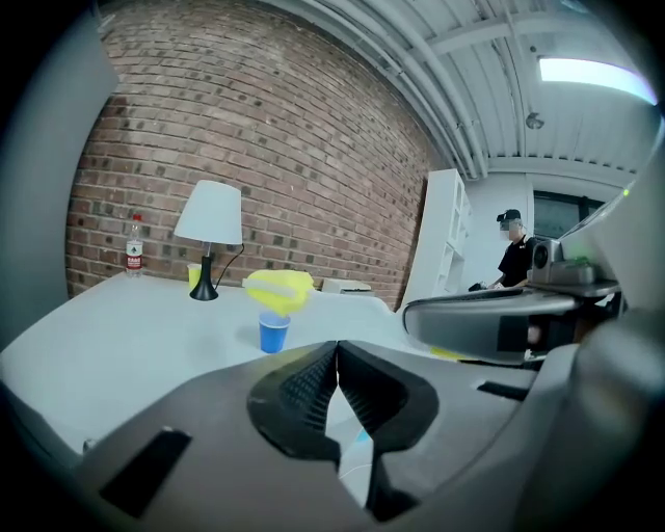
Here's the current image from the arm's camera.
The photo places the cup @ column 272, row 334 at a depth of 286mm.
The photo places the point at column 224, row 138 at a depth of 455mm.
The photo places the point at column 272, row 262 at a depth of 689mm.
The photo places the point at column 331, row 144 at a depth of 721mm.
The photo places the point at column 441, row 134 at a depth of 1296mm.
The photo places the point at column 329, row 142 at a depth of 713mm.
